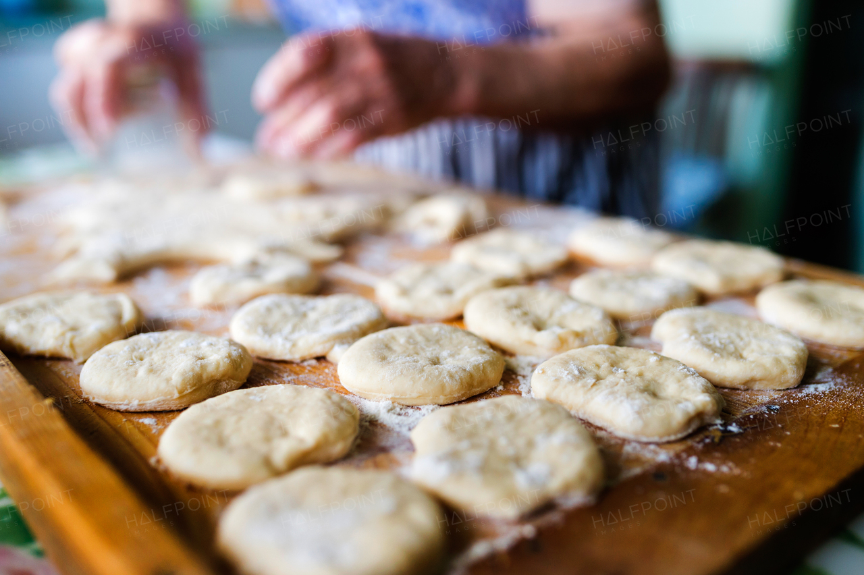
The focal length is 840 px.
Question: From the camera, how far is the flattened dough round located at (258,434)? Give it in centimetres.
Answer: 30.3 centimetres

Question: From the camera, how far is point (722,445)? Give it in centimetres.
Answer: 31.1 centimetres

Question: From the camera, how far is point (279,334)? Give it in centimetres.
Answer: 36.7 centimetres

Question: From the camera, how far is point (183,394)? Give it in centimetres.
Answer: 32.8 centimetres

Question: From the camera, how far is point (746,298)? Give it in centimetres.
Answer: 41.9 centimetres

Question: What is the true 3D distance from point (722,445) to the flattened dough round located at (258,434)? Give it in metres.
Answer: 0.170 metres

